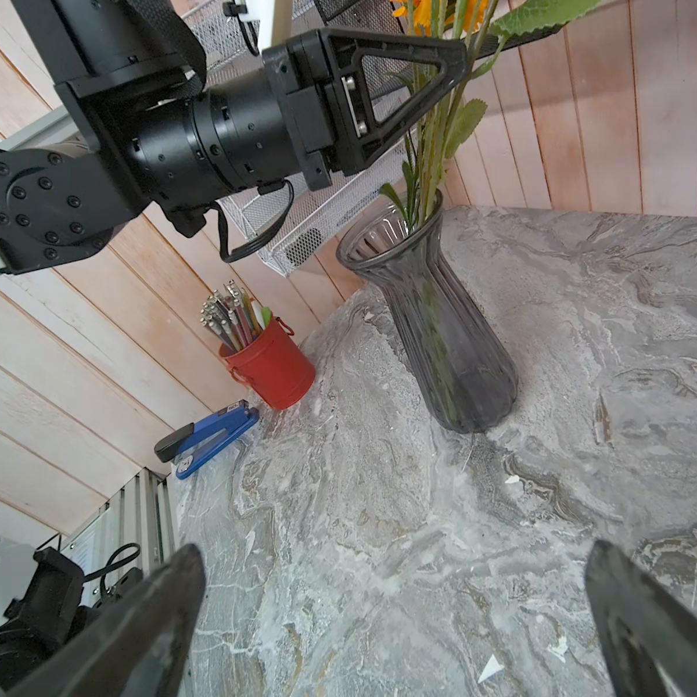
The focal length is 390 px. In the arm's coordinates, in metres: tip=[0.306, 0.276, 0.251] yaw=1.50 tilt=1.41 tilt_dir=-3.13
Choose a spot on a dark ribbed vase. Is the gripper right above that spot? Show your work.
Dark ribbed vase: at (453, 356)
Where the gripper would land: below the image
Gap right in the image ≈ -0.013 m
Gap up in the image ≈ 0.226 m
Image right, in the arm's axes = (cos(yaw), sin(yaw)) = (cos(1.50), sin(1.50)) = (0.071, 0.997)
Image up, in the arm's axes = (-sin(yaw), cos(yaw)) = (-0.997, 0.071)
Move = gap right × image right + gap up × image up = -0.013 × (0.071, 0.997) + 0.226 × (-0.997, 0.071) = (-0.226, 0.003) m
Goal = tip + move = (0.306, 0.276) + (-0.226, 0.003) = (0.080, 0.279) m
Distance to move = √((-0.226)² + 0.003²) = 0.226 m
Lined up (within 0.02 m)? 0.226 ≥ 0.02, so no
